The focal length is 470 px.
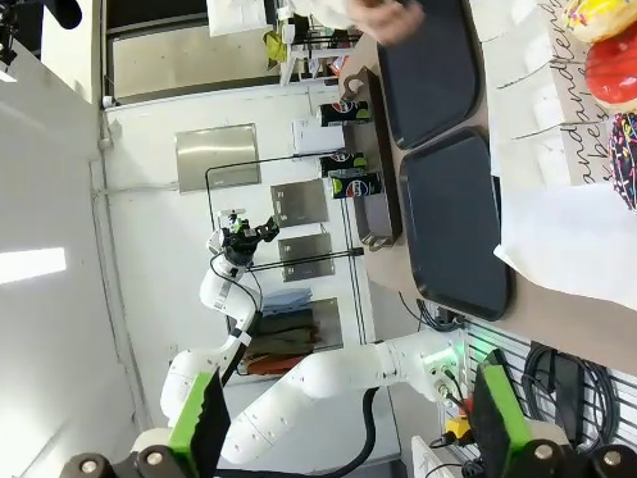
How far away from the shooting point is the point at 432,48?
0.605m

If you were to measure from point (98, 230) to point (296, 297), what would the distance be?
1686 mm

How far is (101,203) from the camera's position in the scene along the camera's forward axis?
346.6 cm

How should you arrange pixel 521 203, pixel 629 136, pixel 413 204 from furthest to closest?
pixel 413 204, pixel 521 203, pixel 629 136

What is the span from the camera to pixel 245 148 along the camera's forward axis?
3585 millimetres

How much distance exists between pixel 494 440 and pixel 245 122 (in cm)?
365.4

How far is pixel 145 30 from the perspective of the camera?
3390mm

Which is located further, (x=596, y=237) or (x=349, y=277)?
(x=349, y=277)

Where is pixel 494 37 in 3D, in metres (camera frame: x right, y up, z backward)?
(0.179, 0.208, -0.428)

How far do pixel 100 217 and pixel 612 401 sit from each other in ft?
11.883

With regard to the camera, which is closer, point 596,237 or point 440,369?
point 596,237

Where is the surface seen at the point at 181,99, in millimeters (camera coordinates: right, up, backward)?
(-1088, 1112, -3499)

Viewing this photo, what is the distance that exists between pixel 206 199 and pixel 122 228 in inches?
29.54

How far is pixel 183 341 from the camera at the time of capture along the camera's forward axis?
374.3cm

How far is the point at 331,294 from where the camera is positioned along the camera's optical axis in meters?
3.775

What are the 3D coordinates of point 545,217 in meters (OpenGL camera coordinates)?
(0.216, 0.022, -0.410)

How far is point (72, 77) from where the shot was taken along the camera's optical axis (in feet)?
10.177

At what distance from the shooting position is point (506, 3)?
0.396 meters

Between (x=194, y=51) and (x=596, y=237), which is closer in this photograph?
(x=596, y=237)

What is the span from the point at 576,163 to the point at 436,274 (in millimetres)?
409

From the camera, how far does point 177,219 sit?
3.616 metres

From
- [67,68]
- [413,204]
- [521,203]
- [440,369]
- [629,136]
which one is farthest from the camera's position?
[67,68]

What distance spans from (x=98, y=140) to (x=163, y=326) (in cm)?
163.2
